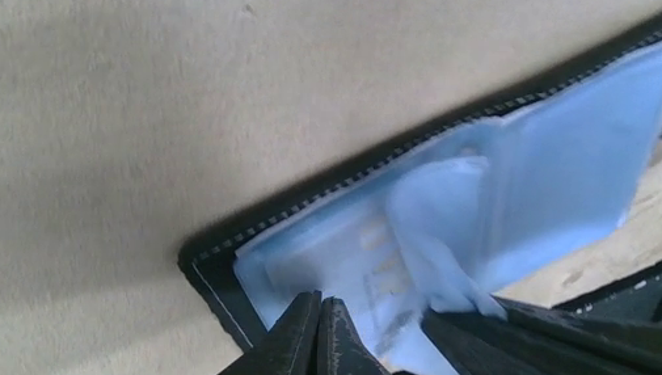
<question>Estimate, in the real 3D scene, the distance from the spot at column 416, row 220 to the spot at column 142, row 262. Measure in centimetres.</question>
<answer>My estimate is 7.3 cm.</answer>
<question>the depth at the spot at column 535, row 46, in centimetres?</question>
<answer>Somewhere near 14.2 cm.</answer>
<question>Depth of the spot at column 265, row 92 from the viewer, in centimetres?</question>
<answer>Depth: 11.6 cm.</answer>
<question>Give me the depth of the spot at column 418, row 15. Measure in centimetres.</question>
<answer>The depth is 12.0 cm.</answer>
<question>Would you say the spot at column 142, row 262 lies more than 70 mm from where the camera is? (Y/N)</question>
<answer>Y</answer>
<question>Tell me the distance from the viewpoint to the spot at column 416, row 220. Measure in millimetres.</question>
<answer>157 mm from the camera.</answer>
